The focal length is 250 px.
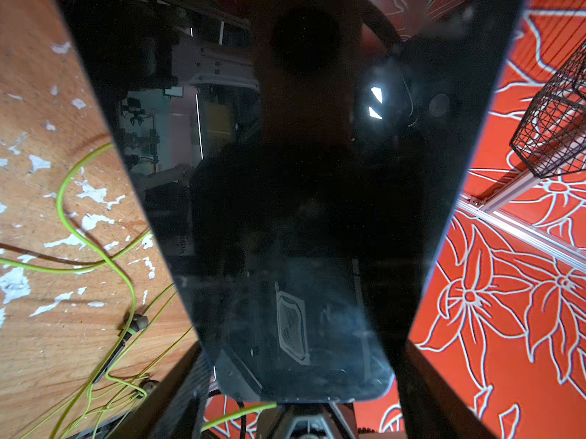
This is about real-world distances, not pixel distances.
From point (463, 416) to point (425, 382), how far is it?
13mm

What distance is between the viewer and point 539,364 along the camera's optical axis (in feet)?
1.92

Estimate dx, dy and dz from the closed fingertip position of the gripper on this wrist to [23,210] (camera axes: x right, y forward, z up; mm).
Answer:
(-145, 37, 52)

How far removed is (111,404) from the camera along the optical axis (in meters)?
0.29

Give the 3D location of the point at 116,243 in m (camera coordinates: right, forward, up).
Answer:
(-0.135, 0.192, -0.017)

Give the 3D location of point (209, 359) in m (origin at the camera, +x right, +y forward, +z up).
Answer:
(-0.029, 0.089, -0.046)

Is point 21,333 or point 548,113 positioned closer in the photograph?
point 21,333

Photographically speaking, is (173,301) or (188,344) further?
(188,344)

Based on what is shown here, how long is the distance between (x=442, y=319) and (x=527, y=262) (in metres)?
0.28

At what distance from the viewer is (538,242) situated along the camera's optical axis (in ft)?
2.17

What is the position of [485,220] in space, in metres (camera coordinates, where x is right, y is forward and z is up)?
(0.564, 0.710, -0.001)

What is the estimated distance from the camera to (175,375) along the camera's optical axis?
3.04 inches

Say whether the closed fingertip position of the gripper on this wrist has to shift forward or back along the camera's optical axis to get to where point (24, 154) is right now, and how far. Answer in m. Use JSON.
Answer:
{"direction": "forward", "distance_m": 0.026}

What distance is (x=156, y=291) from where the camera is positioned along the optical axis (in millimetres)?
261

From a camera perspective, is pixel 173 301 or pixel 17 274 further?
pixel 173 301

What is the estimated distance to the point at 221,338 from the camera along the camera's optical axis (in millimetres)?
84

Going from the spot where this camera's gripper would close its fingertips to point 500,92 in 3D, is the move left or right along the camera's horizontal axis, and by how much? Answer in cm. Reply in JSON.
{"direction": "right", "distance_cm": 39.4}

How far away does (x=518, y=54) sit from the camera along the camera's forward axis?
15.36 inches

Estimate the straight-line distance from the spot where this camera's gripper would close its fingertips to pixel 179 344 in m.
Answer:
0.34

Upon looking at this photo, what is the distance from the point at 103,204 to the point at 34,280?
5.6 centimetres

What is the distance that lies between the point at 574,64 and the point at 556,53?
0.03 metres

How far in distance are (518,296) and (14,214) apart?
3.006 feet

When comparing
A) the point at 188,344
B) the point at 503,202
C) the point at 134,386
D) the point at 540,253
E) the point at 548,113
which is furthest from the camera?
the point at 540,253

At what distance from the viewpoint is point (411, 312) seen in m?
0.08

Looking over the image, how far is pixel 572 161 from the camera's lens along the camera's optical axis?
451mm

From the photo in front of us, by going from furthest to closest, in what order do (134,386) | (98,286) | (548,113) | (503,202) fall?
(503,202), (548,113), (134,386), (98,286)

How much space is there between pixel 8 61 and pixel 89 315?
6.84 inches
